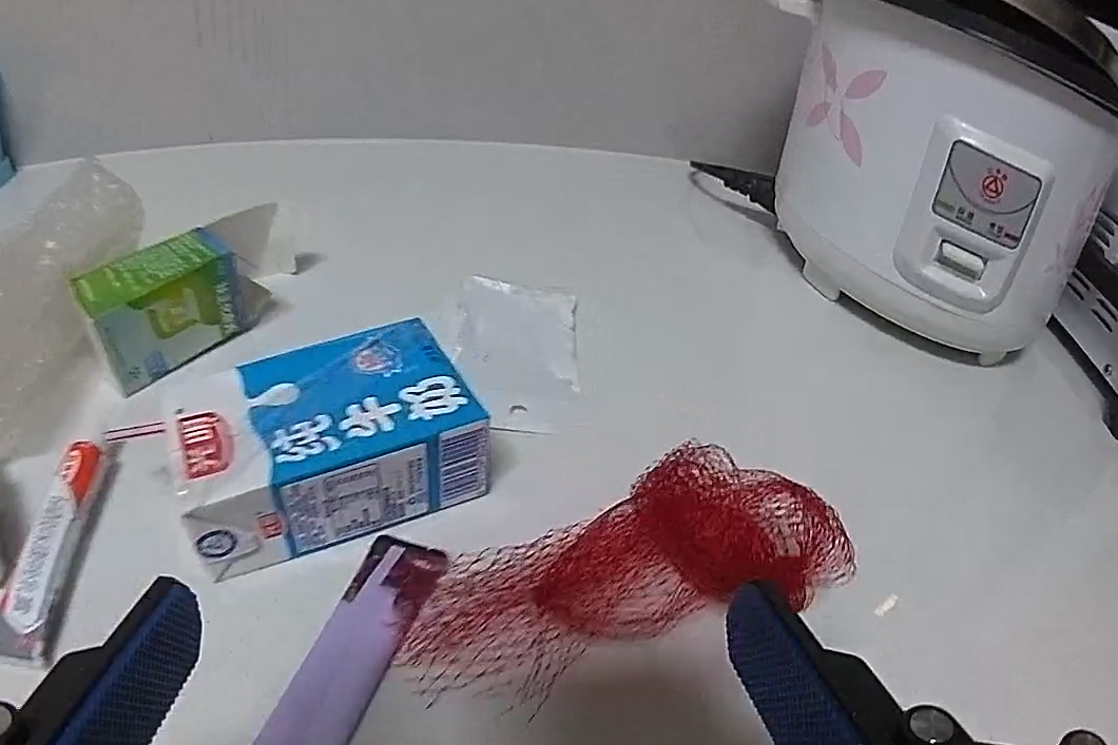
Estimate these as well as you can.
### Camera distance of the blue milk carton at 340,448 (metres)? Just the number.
0.204

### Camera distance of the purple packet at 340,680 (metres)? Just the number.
0.185

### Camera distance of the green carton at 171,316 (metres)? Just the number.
0.271

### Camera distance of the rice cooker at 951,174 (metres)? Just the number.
0.250

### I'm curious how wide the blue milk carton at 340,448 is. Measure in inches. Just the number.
4.0

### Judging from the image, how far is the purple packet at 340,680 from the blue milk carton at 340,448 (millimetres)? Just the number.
73

